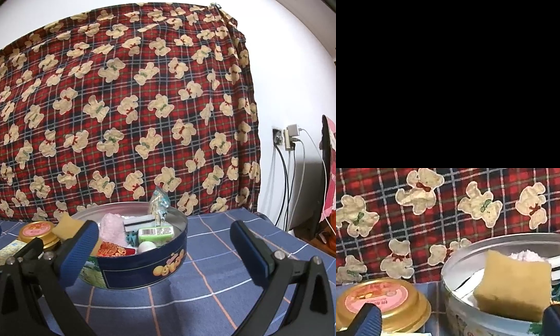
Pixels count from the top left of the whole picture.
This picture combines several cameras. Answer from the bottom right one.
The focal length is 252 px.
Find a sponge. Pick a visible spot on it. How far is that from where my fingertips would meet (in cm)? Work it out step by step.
Where the fingertips would meet: pixel (460, 305), depth ≈ 13.1 cm
Sponge: pixel (513, 292), depth ≈ 18.2 cm
Ahead = object depth − fingertip depth = 18.2 − 13.1 = 5.1 cm
Right of the fingertips ≈ 3.9 cm
Down from the fingertips ≈ 0.4 cm
Straight-line distance = √(ahead² + right² + down²) = √(5.1² + 3.9² + 0.4²) = 6.4 cm
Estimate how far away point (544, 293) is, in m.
0.177
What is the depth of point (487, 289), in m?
0.189
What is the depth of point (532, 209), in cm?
42.0
